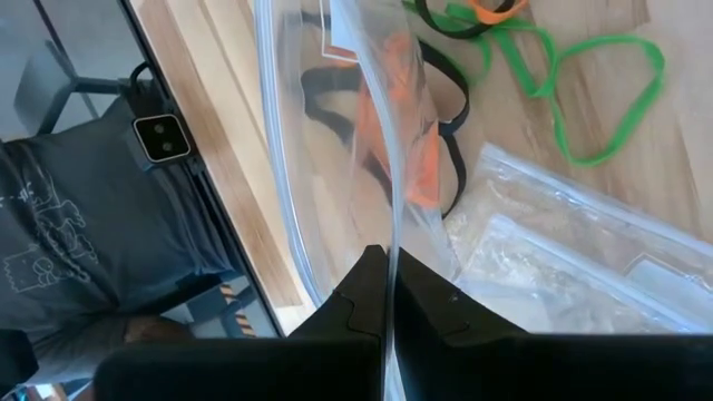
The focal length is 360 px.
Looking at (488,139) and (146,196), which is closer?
(488,139)

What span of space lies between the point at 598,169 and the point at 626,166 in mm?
13

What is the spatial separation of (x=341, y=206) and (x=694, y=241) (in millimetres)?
219

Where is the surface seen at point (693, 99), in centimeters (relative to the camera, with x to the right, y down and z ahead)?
(16.0, -4.8, 17.0)

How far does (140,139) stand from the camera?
13.08 inches

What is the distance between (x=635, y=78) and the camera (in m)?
0.178

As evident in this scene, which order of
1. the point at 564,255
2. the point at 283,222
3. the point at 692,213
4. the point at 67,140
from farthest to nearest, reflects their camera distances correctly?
the point at 67,140, the point at 283,222, the point at 564,255, the point at 692,213

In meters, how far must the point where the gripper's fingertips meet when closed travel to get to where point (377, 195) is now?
0.169

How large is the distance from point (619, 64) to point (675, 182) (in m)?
0.067

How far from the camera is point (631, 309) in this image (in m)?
0.213

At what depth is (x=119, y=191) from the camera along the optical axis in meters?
0.644

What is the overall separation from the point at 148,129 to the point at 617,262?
0.384 m

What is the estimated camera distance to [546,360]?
0.036m

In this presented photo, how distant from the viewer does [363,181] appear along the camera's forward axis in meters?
0.279

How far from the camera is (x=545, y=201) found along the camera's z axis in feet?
0.714

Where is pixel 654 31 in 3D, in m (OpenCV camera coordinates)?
(0.141, -0.079, 0.169)

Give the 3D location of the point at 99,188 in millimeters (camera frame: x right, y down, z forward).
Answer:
(-451, -20, 634)

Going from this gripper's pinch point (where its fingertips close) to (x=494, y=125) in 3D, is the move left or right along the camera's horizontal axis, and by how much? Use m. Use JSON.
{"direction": "right", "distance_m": 0.074}

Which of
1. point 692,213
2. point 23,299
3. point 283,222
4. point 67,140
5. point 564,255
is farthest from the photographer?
point 67,140

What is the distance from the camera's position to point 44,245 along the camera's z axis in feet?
1.958

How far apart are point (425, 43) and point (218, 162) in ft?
0.777

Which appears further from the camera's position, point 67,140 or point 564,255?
point 67,140

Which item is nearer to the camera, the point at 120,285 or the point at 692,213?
the point at 692,213

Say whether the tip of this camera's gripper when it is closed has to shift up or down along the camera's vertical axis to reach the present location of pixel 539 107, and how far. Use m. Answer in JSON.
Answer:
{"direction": "up", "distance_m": 0.071}

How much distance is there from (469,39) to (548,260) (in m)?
0.144

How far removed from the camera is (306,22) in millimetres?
255

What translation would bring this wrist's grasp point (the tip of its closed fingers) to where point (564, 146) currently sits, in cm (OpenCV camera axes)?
(10.8, -4.9, 9.4)
